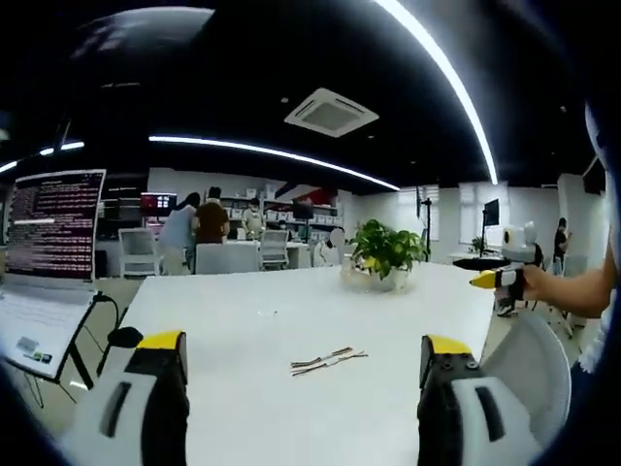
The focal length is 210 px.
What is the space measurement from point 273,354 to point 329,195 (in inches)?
250.62

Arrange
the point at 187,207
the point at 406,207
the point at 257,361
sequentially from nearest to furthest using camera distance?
1. the point at 257,361
2. the point at 187,207
3. the point at 406,207

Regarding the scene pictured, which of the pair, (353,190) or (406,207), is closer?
(406,207)

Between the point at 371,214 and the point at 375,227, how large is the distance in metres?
5.814

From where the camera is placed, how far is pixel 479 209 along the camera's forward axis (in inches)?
160.20

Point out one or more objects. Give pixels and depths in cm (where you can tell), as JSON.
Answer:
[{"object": "long white table", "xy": [243, 320], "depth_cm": 56.8}, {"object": "open laptop", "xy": [44, 262]}]

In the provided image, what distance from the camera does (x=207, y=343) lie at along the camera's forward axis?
1.350 ft

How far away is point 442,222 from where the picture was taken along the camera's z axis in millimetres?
5023

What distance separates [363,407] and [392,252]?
73.5 centimetres

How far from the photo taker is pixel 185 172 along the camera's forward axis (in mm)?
4683

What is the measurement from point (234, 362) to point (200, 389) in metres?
0.110

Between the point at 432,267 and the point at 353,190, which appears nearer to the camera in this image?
the point at 432,267

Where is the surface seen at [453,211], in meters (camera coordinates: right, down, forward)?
(4.148, -0.862, 4.745)

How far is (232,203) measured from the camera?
5374 mm

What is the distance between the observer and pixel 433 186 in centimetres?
531.8

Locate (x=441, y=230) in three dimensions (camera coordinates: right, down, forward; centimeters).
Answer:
(385.2, -31.2, 506.0)

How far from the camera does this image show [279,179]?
20.725 feet

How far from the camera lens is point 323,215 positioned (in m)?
6.302
